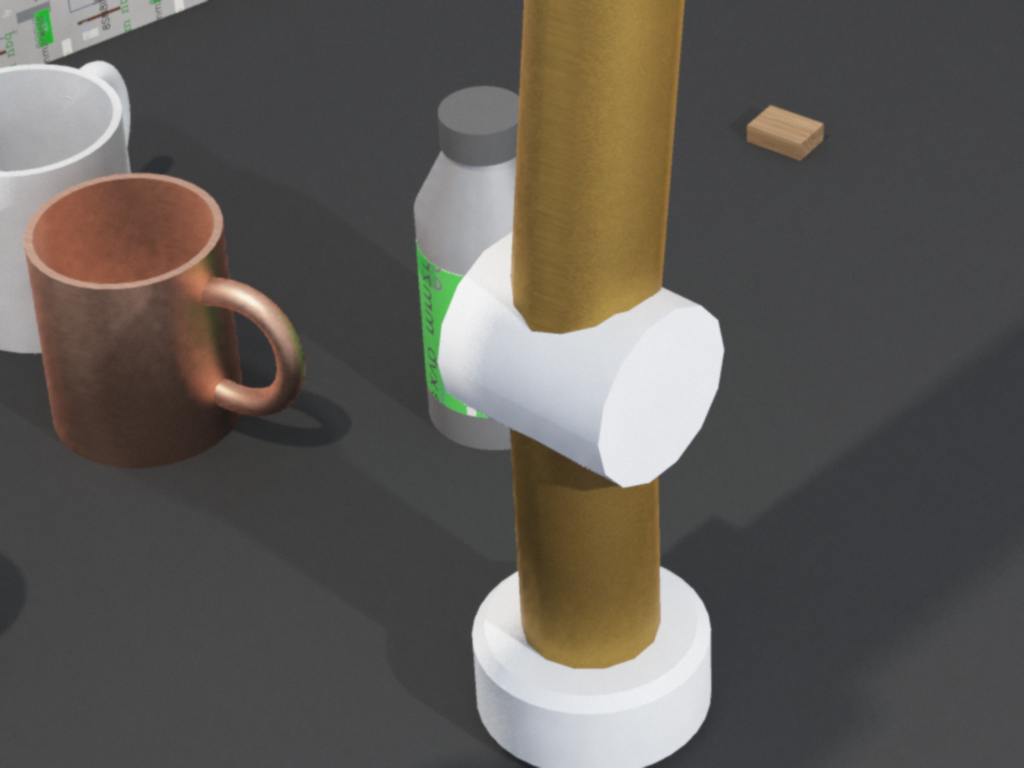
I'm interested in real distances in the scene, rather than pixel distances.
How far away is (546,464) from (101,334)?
0.222 m

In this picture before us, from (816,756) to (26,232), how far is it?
33.7cm

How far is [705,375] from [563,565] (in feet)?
0.252

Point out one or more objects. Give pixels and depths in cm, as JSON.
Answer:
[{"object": "block", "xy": [785, 132], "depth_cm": 131.4}]

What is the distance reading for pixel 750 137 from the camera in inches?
52.09

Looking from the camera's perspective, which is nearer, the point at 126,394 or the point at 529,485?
the point at 529,485

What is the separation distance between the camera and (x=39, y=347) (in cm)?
123.4

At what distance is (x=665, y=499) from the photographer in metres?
1.153

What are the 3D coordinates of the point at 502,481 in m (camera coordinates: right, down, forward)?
(-0.003, 0.035, 1.165)

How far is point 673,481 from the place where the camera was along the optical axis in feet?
3.809

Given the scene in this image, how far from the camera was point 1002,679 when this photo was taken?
1.075 m

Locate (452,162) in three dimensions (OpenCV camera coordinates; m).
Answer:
(-0.020, -0.076, 1.122)

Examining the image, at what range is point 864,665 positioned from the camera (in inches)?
42.62

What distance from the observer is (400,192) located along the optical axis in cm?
130.9

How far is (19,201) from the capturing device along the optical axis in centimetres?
119.3

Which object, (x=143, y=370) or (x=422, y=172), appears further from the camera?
(x=422, y=172)

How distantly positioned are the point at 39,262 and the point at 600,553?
0.254m

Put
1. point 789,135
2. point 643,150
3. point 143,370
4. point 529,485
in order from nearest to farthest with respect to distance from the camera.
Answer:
point 643,150
point 529,485
point 143,370
point 789,135
